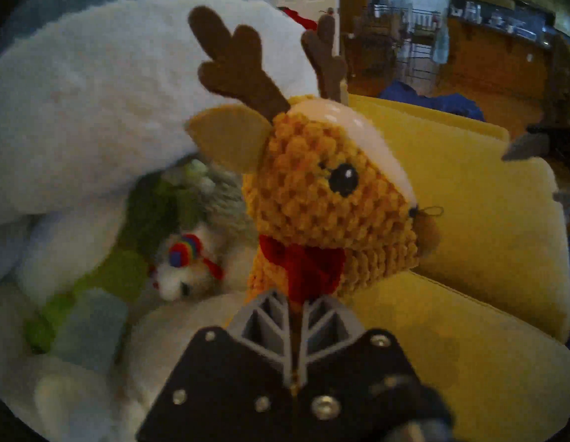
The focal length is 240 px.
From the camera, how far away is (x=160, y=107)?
0.16 metres

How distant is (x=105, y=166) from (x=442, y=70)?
177.39 inches

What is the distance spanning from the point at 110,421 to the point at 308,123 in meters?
0.21

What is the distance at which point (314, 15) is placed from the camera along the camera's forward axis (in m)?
2.03

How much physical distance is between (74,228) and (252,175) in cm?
27.7

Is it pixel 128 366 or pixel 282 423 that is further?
pixel 128 366

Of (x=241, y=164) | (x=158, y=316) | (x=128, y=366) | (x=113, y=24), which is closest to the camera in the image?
(x=241, y=164)

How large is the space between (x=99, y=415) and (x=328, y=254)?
0.19 m

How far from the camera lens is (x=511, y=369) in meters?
0.21

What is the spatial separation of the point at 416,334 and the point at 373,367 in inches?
10.14

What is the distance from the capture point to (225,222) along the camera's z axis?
0.732ft

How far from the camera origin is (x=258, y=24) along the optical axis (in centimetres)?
17.7

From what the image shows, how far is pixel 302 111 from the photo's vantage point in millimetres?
82

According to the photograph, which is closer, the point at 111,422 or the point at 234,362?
the point at 234,362

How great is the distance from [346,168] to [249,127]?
3.5cm

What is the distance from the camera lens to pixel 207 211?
0.732ft

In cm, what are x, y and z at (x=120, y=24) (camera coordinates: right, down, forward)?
(-9.0, -10.7, 10.6)

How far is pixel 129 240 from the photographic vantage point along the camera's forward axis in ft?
0.64

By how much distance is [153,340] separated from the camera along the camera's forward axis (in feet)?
0.59

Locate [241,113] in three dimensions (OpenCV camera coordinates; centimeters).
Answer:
(-1.3, -3.3, 7.2)

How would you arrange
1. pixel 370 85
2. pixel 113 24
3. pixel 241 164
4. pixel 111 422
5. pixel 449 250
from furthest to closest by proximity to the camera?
pixel 370 85
pixel 449 250
pixel 111 422
pixel 113 24
pixel 241 164

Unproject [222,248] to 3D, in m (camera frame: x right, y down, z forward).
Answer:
(-0.062, 0.028, 0.241)

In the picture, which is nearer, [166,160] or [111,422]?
[111,422]
